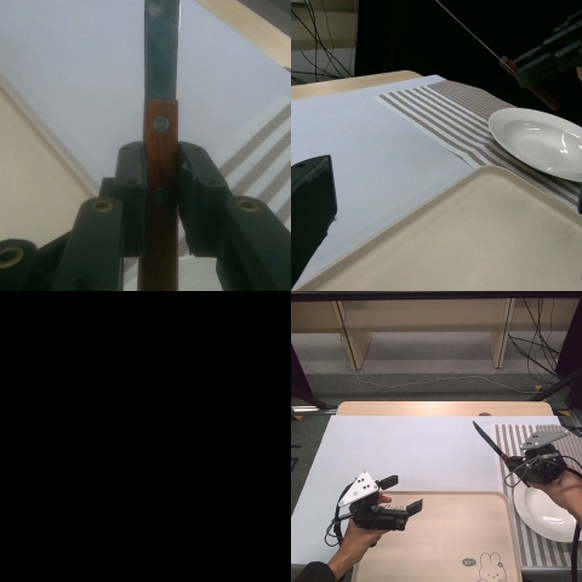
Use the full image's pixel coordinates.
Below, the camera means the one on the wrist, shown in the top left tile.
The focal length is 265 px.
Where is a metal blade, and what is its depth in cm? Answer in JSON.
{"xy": [161, 49], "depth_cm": 8.9}
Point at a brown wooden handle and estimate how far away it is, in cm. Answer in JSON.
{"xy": [159, 182], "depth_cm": 8.9}
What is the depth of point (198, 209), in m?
0.07
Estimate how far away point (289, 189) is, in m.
0.27
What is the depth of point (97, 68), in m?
0.32
